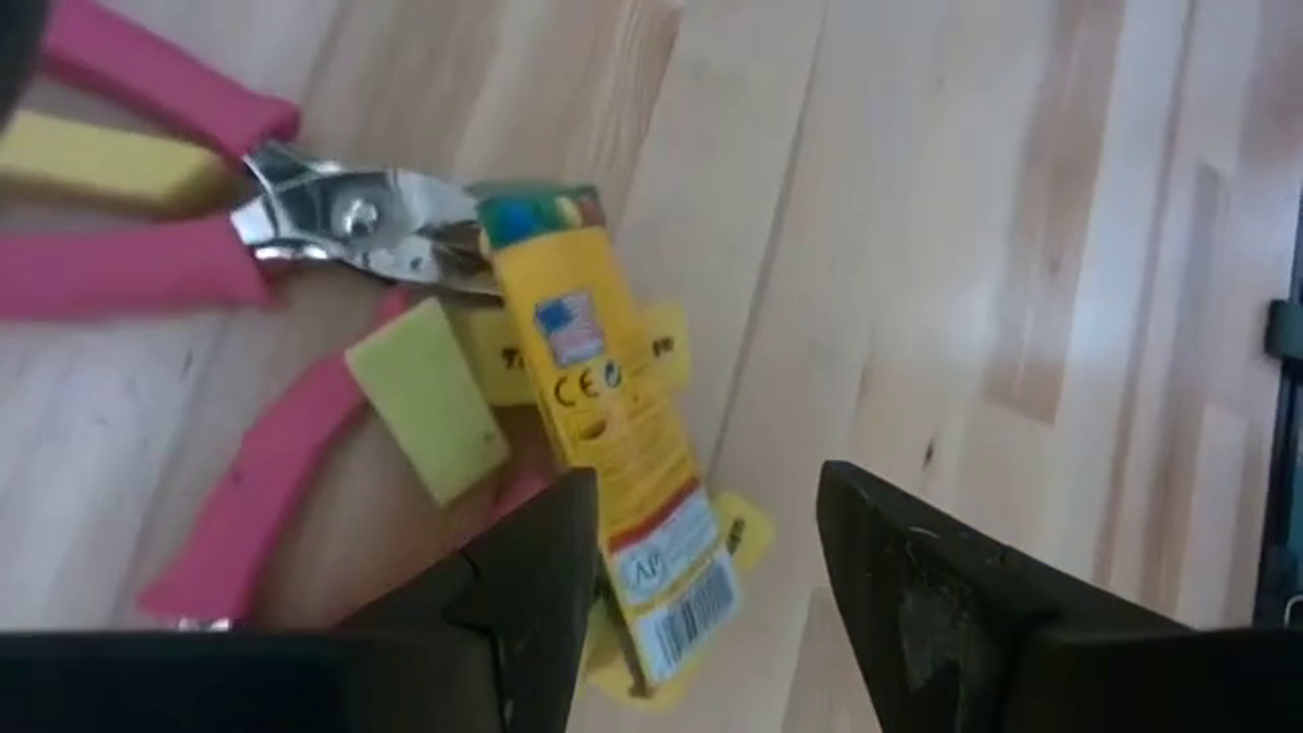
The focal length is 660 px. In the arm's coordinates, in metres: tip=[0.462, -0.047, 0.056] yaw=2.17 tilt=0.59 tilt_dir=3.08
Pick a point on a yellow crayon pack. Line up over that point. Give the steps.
Yellow crayon pack: at (607, 408)
Spot straight below the gripper: (642, 478)
Offset right in the picture ≈ -0.008 m
Offset up in the picture ≈ 0.014 m
Picture right, in the arm's axes = (cos(yaw), sin(yaw)) = (cos(2.17), sin(2.17)) = (-0.564, 0.826)
Picture up, in the arm's axes = (-sin(yaw), cos(yaw)) = (-0.826, -0.564)
Move = offset right · picture right + offset up · picture up = -0.008 · (-0.564, 0.826) + 0.014 · (-0.826, -0.564) = (-0.007, -0.015) m
New position = tip + move = (0.462, -0.047) + (-0.007, -0.015) = (0.455, -0.062) m
Length of the move = √((-0.007)² + (-0.015)²) = 0.017 m
Lined up already (within 0.02 m)? 0.017 < 0.02, so yes
